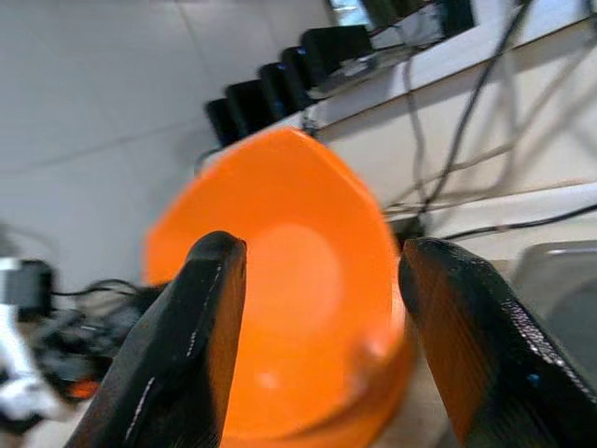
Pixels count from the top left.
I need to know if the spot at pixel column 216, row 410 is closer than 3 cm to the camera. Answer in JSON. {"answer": false}
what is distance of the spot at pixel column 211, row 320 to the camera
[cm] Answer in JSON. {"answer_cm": 6.3}
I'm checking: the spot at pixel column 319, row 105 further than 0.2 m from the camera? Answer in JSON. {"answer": true}
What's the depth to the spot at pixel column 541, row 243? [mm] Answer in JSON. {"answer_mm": 396}
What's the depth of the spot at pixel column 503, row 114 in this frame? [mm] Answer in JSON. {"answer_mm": 423}
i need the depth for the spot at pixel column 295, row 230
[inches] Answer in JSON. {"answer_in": 11.9}
